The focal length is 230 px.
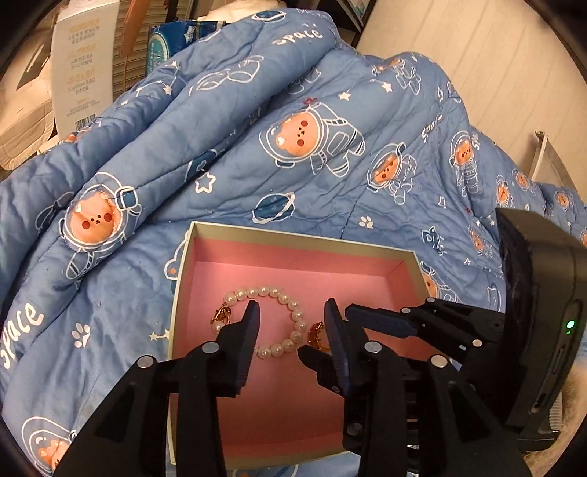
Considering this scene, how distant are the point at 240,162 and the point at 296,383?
0.20m

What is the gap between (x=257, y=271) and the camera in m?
0.19

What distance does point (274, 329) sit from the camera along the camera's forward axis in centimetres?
16.4

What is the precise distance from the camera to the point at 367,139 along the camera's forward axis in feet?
0.75

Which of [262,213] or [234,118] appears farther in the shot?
[262,213]

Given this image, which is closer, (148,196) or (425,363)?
(425,363)

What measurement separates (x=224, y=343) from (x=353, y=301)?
0.478ft

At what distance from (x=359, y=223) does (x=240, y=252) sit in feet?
0.53

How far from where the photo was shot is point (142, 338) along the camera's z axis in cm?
12.2

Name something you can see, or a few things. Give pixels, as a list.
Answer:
- pearl bracelet (289, 302)
- pale wall (477, 55)
- ring (315, 332)

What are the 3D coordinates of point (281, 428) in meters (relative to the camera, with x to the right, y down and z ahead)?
(-0.008, 0.127, 0.120)

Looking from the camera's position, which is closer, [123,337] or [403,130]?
[123,337]

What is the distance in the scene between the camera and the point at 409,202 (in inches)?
12.29

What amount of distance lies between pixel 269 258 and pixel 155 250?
99 mm

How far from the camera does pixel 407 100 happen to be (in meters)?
0.21

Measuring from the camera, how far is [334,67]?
0.744 feet

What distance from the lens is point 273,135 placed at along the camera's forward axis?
197 millimetres

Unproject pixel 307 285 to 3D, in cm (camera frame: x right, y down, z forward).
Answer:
(1.2, 3.4, 19.7)
